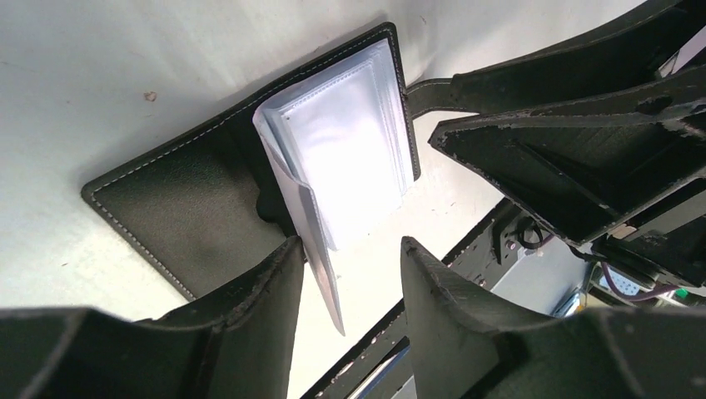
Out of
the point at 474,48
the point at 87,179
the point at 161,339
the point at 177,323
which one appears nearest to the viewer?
the point at 161,339

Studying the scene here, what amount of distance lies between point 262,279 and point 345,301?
180 mm

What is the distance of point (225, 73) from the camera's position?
145mm

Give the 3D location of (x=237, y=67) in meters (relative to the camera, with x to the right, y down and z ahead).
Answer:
(-0.048, -0.055, 0.147)

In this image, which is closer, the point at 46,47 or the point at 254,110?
the point at 46,47

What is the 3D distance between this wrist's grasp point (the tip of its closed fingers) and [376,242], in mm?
113

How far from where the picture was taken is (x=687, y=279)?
305 millimetres

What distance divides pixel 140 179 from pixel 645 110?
18.4 cm

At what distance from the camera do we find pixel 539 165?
0.15m

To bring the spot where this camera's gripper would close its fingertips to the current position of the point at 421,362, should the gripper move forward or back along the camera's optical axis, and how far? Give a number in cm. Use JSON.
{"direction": "back", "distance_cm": 5.1}

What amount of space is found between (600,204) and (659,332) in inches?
5.29

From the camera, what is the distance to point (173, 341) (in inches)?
1.73

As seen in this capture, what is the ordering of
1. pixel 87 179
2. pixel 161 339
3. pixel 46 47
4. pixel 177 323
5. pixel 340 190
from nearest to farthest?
1. pixel 161 339
2. pixel 177 323
3. pixel 46 47
4. pixel 87 179
5. pixel 340 190

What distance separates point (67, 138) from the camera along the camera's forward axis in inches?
4.82

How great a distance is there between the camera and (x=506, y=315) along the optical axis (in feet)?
0.22

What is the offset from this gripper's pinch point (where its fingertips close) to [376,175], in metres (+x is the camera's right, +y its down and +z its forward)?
(0.014, -0.032, 0.056)

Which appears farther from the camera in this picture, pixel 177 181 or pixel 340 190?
pixel 340 190

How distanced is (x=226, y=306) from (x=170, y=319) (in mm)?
11

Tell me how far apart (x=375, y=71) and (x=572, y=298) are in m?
0.77

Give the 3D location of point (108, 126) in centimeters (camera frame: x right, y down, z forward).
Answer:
(-8.9, -2.7, 12.8)

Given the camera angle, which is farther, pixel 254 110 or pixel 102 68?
pixel 254 110

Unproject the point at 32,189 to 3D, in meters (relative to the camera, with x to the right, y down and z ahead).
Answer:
(-0.112, -0.004, 0.123)

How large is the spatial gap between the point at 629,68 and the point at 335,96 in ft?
0.44

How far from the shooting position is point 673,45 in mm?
149

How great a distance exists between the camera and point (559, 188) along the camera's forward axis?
0.15m

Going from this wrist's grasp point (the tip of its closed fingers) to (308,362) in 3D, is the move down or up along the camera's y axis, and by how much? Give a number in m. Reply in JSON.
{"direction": "down", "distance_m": 0.107}

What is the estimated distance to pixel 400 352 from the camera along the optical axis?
35.9cm
